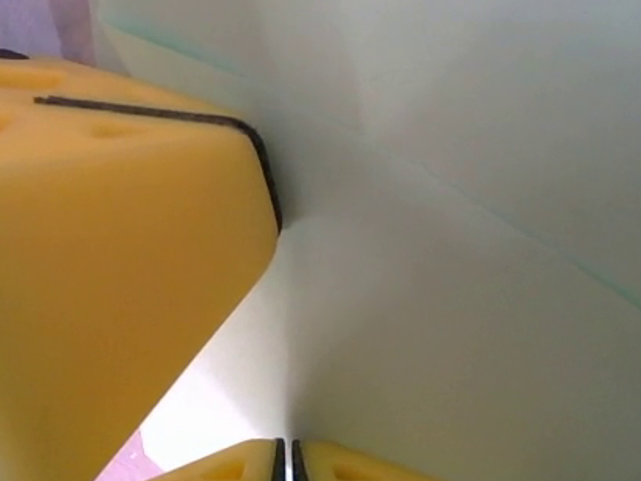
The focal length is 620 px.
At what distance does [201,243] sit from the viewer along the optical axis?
60mm

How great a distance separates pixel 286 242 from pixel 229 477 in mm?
31

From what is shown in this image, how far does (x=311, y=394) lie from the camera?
8.5cm

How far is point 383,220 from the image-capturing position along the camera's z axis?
0.06 meters

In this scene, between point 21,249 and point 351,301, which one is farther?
point 351,301

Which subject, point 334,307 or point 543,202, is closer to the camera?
point 543,202

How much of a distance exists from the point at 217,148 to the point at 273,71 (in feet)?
0.03

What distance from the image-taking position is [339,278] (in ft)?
0.23

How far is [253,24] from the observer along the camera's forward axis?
62mm

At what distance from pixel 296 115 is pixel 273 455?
0.04 metres

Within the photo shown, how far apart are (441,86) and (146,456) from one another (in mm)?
118

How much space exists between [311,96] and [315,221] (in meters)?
0.01

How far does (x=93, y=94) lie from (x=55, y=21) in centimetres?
2.4

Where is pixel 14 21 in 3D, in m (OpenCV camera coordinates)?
(-0.047, -0.033, 0.090)

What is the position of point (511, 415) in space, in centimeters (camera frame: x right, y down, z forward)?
(1.9, 1.8, 6.4)

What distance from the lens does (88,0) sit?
0.08 m

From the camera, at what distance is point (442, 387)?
0.225 feet

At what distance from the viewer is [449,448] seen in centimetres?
7.2

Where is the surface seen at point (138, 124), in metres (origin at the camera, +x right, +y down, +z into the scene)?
(-0.018, -0.012, 0.061)

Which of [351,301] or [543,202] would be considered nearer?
[543,202]

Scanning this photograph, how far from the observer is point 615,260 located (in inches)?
1.96
